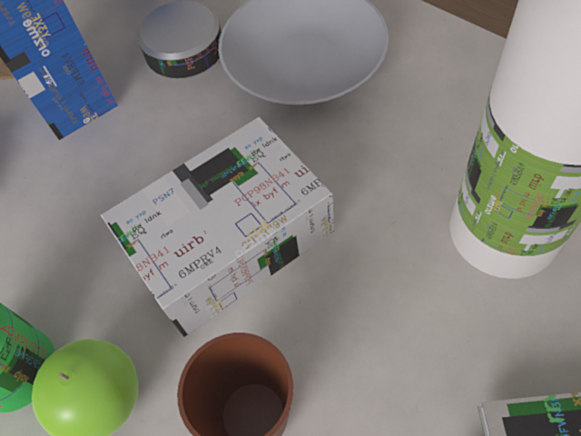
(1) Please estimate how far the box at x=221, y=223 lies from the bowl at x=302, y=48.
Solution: 0.253 m.
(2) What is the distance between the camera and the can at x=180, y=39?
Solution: 0.569 m.
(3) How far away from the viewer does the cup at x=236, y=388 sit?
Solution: 0.419 m.
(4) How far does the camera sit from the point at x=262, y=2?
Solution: 0.601 m.
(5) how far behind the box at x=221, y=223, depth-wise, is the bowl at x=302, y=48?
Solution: 0.165 m.
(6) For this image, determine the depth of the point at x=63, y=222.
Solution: 0.513 m.
